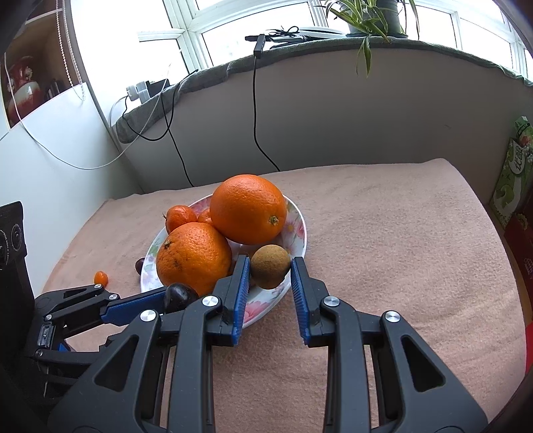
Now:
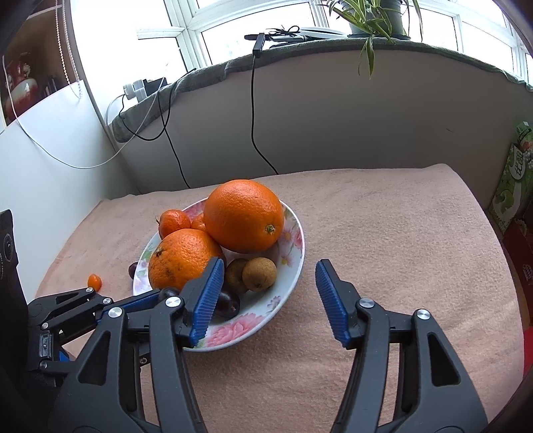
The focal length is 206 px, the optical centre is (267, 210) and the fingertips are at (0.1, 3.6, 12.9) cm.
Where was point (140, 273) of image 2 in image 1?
[147, 267]
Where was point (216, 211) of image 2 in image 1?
[222, 204]
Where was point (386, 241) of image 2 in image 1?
[385, 232]
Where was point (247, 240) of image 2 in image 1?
[251, 231]
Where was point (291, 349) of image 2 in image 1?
[295, 336]
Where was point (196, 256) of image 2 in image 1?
[203, 247]
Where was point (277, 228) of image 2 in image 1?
[280, 219]
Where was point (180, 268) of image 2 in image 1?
[188, 259]
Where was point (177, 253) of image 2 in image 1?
[185, 245]
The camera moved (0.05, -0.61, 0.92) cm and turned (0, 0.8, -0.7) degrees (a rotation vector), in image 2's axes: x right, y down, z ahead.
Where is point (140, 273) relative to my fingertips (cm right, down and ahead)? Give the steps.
Match in image 1: (147, 267)
Lens distortion: too large to triangulate
Estimated depth ≈ 18.2 cm
Right of the camera ≈ -13.7 cm
Down from the camera ≈ 6.8 cm
Offset = (right, down, depth) − fingertips = (-13.7, 6.8, 18.2) − (0.1, 3.6, 12.9) = (-13.8, 3.2, 5.3) cm
If I closed now, would that point be between the fingertips? no
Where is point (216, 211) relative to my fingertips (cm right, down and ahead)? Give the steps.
Match in image 1: (222, 204)
Lens distortion: small
With the camera's turn undone = (222, 204) rotated by (0, -0.8, 0.7) degrees = (219, 203)
Disparity in y = 203 − 211 = -8 px, too small to triangulate
Estimated depth ≈ 16.3 cm
Right of the camera ≈ -4.2 cm
Down from the camera ≈ 0.1 cm
Offset = (right, down, depth) − fingertips = (-4.2, 0.1, 16.3) − (0.1, 3.6, 12.9) = (-4.3, -3.5, 3.4) cm
If I closed now, would that point be between the fingertips? no
